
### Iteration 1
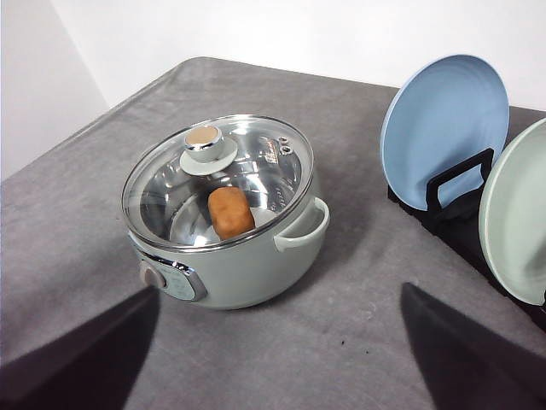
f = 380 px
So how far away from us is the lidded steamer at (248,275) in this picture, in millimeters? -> 424
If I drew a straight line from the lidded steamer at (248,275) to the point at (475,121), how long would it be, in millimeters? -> 368

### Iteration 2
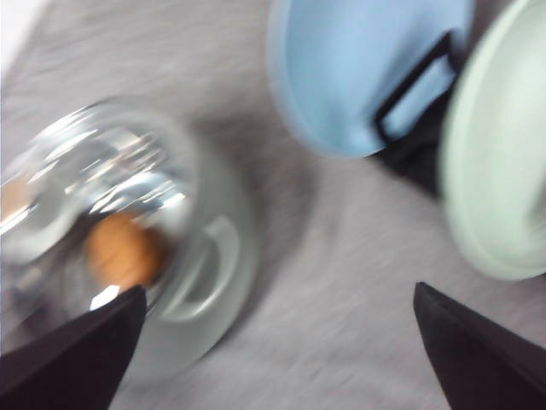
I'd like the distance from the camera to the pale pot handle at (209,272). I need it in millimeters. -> 299

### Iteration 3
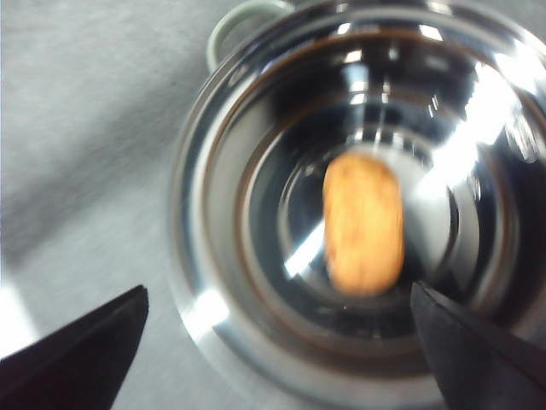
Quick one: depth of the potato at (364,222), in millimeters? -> 242
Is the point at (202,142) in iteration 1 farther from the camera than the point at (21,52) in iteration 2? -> no
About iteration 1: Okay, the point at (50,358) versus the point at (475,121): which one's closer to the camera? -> point at (50,358)
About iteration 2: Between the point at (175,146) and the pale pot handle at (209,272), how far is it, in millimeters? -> 109
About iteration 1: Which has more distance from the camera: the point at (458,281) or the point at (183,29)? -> point at (183,29)
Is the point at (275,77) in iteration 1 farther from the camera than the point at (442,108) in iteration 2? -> yes
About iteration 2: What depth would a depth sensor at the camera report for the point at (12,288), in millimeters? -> 368
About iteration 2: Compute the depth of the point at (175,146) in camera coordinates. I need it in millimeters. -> 321
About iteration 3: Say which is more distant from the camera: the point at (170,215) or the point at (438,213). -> point at (438,213)
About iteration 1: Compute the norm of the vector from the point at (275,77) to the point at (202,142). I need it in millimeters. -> 540
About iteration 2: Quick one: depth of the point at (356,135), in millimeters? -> 364
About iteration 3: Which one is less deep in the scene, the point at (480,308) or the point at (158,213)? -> point at (480,308)
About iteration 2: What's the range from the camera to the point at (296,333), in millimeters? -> 362
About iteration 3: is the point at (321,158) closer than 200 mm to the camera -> no
